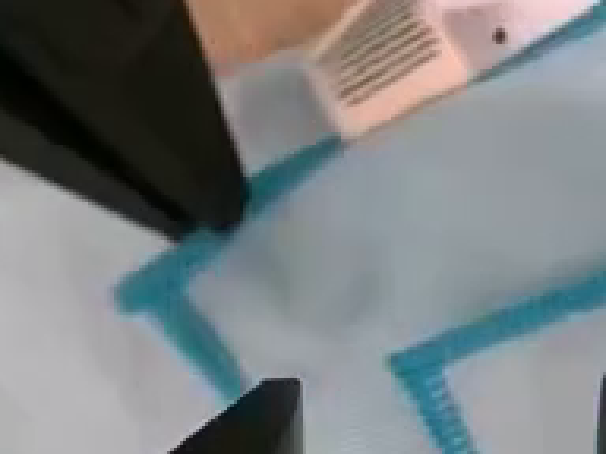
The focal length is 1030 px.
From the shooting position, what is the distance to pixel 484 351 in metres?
0.18

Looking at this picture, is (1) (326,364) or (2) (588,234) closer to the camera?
(2) (588,234)

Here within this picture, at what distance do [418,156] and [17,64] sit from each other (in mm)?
79

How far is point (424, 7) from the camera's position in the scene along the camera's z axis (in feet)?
0.67

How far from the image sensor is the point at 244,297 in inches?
8.44

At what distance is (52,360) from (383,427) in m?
0.09

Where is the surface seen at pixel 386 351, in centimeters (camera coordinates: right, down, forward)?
(1.6, 2.4, 19.5)

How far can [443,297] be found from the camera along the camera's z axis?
0.19 meters

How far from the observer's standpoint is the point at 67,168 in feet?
0.53

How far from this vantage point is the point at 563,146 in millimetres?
184

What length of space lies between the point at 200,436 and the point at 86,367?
0.492 feet

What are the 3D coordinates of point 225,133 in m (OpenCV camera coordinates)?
(-0.013, -0.015, 0.173)

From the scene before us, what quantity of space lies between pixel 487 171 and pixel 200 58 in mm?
59

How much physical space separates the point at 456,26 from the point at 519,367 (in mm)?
67

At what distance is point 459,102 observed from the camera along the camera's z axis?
0.20 meters

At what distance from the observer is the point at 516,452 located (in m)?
0.18

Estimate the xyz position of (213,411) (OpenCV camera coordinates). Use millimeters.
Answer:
(-18, 39, 214)

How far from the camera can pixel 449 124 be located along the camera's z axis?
0.20m
